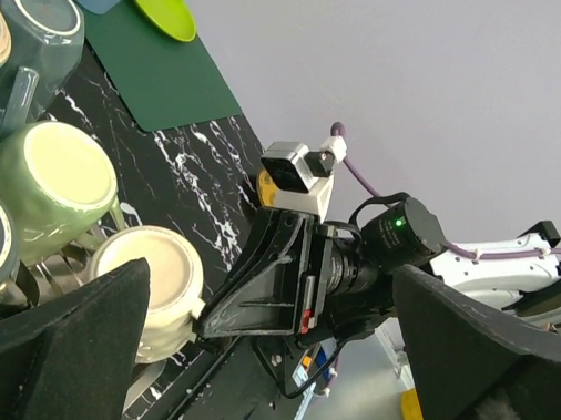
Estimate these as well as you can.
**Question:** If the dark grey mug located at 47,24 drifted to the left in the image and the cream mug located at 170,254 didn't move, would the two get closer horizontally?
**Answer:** no

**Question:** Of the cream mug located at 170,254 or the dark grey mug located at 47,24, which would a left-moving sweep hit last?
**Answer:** the dark grey mug

